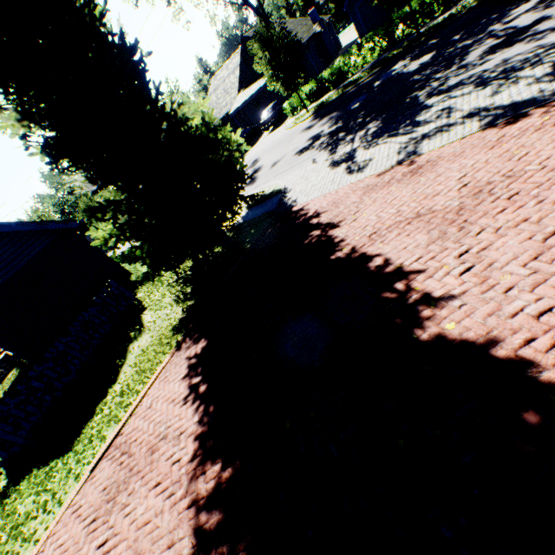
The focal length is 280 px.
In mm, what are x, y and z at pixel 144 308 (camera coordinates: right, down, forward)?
(-5168, 1195, 10773)

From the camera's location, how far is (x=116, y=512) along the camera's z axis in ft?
15.4

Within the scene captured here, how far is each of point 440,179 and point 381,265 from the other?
118 inches

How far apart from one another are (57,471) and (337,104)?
2157 cm

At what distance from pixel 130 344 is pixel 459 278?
32.3ft

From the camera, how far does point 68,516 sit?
5.35m

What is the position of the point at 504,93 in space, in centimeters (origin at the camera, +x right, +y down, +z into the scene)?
(609, -495, 745)

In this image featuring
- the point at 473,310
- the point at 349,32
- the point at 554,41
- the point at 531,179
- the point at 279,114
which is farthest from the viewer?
the point at 349,32

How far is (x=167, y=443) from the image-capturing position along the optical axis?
518cm

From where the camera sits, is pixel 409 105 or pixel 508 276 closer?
pixel 508 276

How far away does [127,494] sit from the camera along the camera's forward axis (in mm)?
4828

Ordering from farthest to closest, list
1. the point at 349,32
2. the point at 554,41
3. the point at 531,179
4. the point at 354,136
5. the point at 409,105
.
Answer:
1. the point at 349,32
2. the point at 354,136
3. the point at 409,105
4. the point at 554,41
5. the point at 531,179

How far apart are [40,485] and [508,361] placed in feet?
33.0

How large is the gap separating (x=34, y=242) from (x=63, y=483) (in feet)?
31.4

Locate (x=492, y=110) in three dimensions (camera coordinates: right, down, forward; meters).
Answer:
(5.69, -4.41, 7.32)

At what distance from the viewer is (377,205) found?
732cm

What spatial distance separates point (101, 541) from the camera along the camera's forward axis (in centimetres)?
443

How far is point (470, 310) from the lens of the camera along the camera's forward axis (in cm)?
365

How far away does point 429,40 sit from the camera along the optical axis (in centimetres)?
1489

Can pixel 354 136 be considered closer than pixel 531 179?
No

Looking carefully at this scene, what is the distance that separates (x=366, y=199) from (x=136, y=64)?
25.2ft

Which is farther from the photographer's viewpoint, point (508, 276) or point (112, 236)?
point (112, 236)

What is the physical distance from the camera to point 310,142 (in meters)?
16.1
